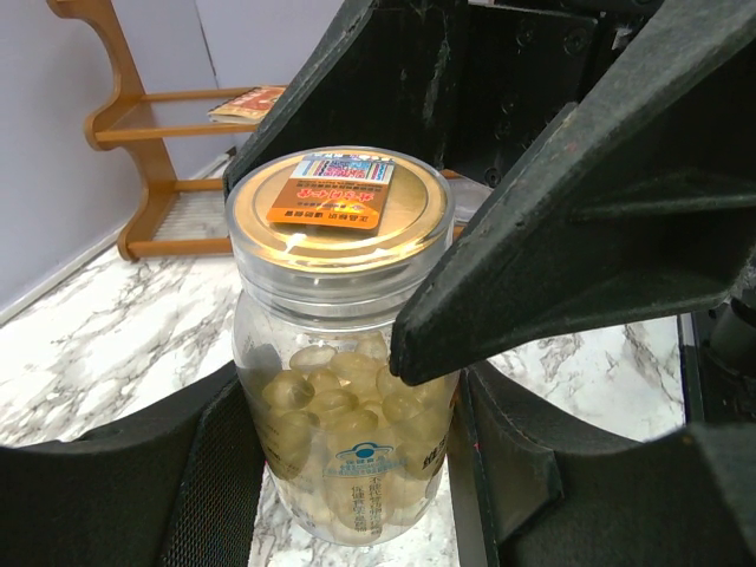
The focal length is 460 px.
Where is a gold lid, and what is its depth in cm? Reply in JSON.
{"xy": [416, 219], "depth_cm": 7.5}
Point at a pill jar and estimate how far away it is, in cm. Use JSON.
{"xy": [352, 440], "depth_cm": 9.1}
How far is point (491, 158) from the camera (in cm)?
14.4
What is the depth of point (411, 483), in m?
0.106
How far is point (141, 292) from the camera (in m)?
0.562
